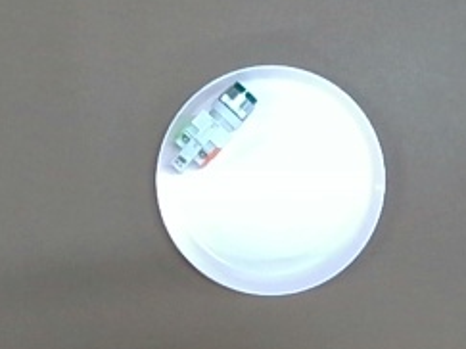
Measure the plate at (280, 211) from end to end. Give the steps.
True size ≈ 18.4 cm
Endpoints: (270, 66), (270, 294)
Apparent size = 294 - 66 = 228 px
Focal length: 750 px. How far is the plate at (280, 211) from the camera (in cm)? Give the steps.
Distance = focal length * true size / apparent size = 750 * 18.4 / 228 = 60.5 cm
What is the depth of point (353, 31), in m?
0.598
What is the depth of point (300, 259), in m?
0.619
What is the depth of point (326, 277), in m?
0.609
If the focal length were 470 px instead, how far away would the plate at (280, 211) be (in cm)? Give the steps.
Distance = focal length * true size / apparent size = 470 * 18.4 / 228 = 37.9 cm
